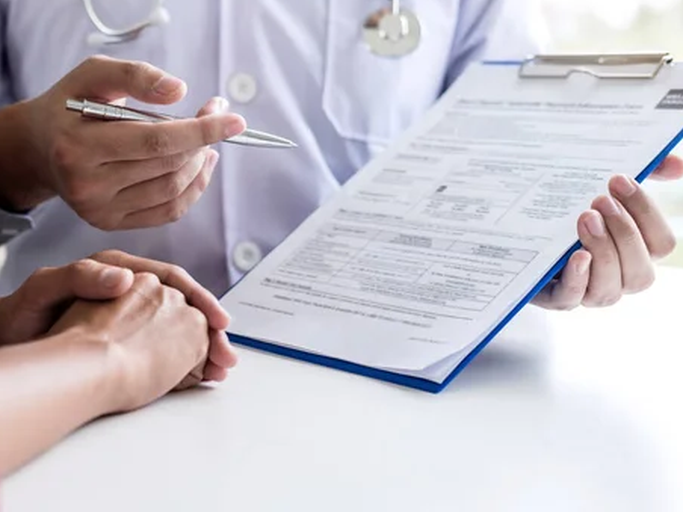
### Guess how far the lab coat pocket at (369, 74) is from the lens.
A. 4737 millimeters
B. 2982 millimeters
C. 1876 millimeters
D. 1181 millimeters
D. 1181 millimeters

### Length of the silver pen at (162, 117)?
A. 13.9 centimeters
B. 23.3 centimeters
A. 13.9 centimeters

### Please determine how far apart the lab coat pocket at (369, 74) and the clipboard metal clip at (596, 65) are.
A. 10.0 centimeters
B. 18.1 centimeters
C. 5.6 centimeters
B. 18.1 centimeters

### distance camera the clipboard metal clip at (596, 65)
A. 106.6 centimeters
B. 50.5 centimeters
A. 106.6 centimeters

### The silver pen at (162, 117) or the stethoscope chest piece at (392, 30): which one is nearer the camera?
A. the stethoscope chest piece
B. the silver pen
B. the silver pen

